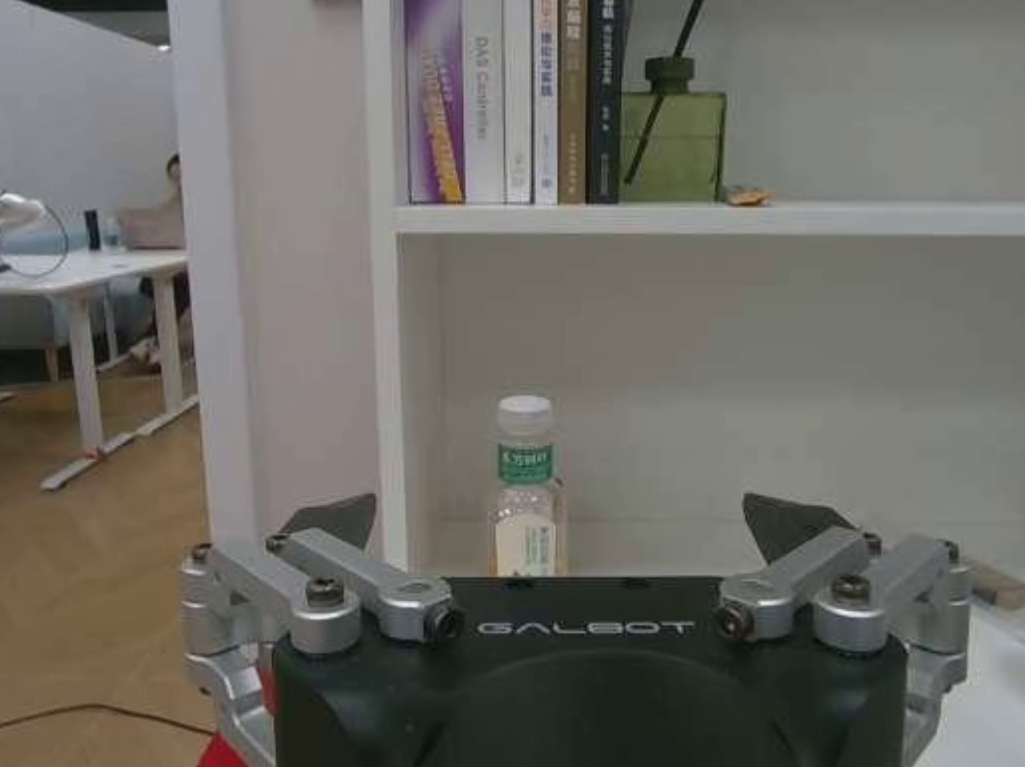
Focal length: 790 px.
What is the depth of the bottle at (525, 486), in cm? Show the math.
Actual size ≈ 4.6 cm
Opposite edges: (499, 487), (561, 485)
Size in pixels = √((561 - 499)² + (487 - 485)²) = 62 px
Depth = focal length × actual size / size in pixels = 790 × 4.6 / 62 = 58.6 cm
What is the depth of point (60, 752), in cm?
153.7
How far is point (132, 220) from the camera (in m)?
4.171
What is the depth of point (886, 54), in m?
0.752
